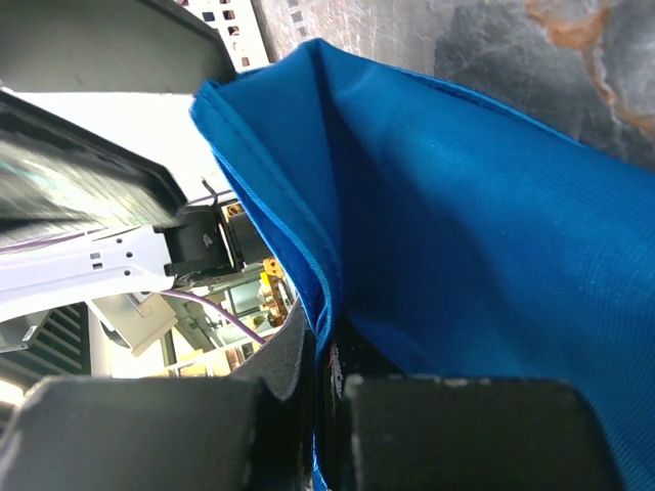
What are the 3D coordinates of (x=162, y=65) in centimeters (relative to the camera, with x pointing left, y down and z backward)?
(3.6, -4.0, -8.8)

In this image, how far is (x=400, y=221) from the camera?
0.099 m

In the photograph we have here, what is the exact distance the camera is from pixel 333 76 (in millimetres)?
100

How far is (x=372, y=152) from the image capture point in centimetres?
9.7

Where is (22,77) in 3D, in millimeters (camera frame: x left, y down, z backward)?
(77, -43, -101)

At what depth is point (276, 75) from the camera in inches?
3.61

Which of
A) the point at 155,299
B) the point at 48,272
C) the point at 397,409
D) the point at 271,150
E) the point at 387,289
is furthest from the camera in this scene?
the point at 155,299

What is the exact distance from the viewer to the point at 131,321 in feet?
2.906

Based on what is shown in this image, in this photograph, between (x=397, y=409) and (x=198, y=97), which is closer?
(x=397, y=409)

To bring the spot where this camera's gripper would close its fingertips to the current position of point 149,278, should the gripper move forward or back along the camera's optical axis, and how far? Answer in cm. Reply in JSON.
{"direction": "forward", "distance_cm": 25.7}

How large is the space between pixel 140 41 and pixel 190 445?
0.276ft

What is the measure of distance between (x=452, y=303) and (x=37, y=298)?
0.396 m

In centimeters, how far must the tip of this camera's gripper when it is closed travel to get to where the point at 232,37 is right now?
20.6

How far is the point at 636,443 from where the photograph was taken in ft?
0.206

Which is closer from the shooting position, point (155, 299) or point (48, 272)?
point (48, 272)

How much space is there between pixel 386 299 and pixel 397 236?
0.074 feet

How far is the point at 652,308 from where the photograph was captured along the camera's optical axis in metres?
0.054

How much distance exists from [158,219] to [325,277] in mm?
37

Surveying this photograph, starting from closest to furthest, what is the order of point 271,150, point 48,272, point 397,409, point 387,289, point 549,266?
point 397,409 < point 549,266 < point 271,150 < point 387,289 < point 48,272

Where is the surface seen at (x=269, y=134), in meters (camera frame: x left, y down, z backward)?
(0.012, -0.025, -0.088)

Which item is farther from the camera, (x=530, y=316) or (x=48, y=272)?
(x=48, y=272)

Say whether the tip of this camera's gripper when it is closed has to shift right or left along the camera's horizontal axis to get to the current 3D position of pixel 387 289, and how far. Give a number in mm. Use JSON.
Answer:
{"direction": "right", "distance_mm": 20}

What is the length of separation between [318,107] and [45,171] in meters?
0.060

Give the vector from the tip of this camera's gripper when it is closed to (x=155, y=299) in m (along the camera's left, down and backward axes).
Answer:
(0.473, 0.126, -0.961)

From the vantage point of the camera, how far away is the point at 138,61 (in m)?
0.088

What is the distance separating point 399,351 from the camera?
4.57 inches

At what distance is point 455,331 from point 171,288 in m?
0.395
